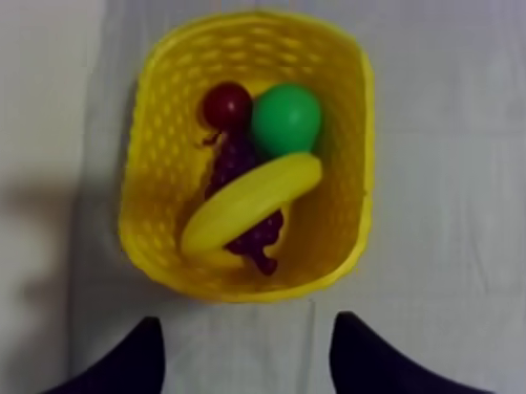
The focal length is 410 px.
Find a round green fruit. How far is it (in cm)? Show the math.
Location: (287, 118)
Opposite edges: (251, 124), (321, 113)
Apparent size = √((321 − 251)² + (124 − 113)²) = 71 px
Actual size ≈ 6.1 cm
Depth = focal length × actual size / apparent size = 410 × 6.1 / 71 = 35.2 cm
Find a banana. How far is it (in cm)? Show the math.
Location: (248, 199)
Opposite edges: (180, 245), (315, 157)
Apparent size = √((315 − 180)² + (245 − 157)²) = 161 px
Actual size ≈ 13.2 cm
Depth = focal length × actual size / apparent size = 410 × 13.2 / 161 = 33.6 cm
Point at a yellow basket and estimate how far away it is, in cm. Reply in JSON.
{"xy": [354, 189], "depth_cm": 29.4}
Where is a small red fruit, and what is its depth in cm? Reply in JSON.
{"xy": [227, 104], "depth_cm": 35.0}
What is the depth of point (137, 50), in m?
0.451
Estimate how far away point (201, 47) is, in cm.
32.9
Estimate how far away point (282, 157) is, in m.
0.335
